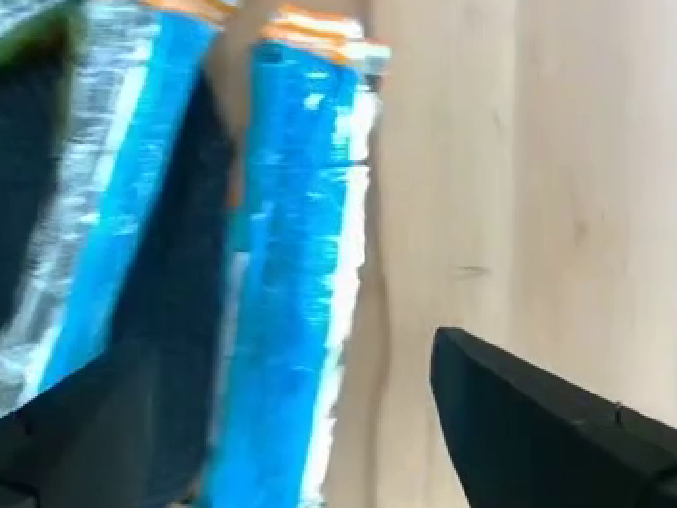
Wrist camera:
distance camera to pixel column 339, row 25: 146 mm.
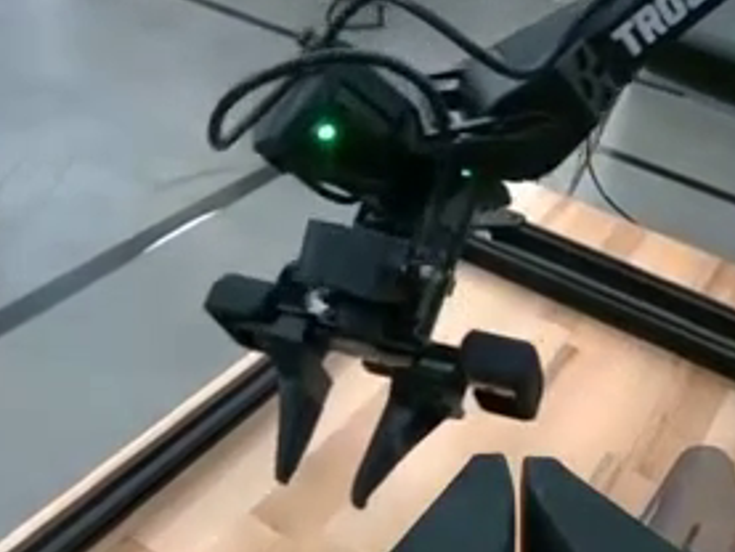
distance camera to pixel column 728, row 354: 673 mm.
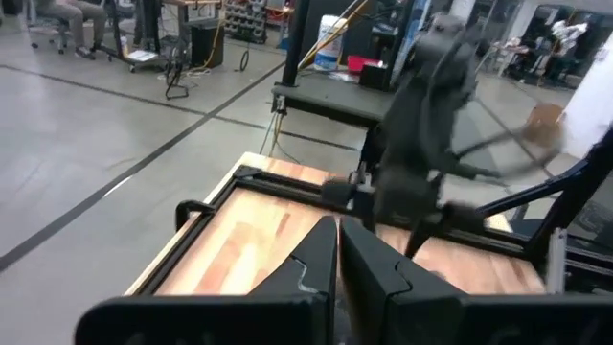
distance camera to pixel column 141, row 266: 1501 mm.
